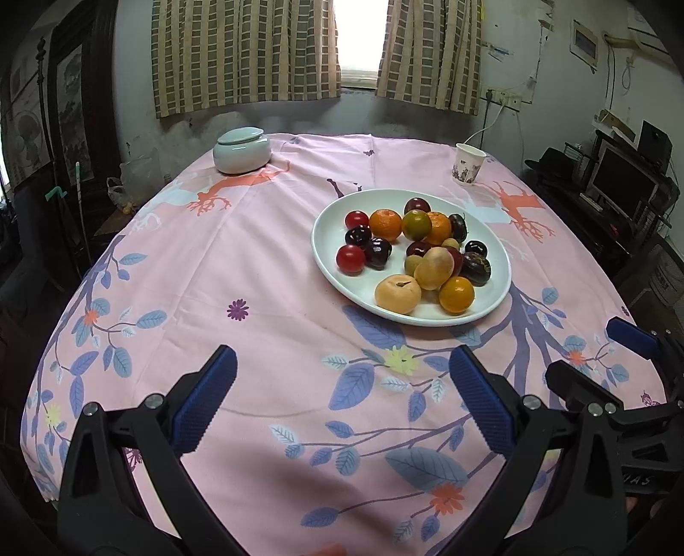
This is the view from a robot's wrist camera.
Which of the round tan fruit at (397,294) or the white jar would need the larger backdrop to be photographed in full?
the white jar
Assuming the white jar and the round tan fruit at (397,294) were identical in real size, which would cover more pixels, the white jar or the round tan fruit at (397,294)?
the round tan fruit
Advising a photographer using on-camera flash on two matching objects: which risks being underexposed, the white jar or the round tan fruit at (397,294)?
the white jar
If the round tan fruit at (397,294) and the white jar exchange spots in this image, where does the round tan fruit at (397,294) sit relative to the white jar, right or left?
left
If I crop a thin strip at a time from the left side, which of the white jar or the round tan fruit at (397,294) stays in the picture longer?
the round tan fruit
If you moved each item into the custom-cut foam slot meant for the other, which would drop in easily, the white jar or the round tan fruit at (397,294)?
the round tan fruit
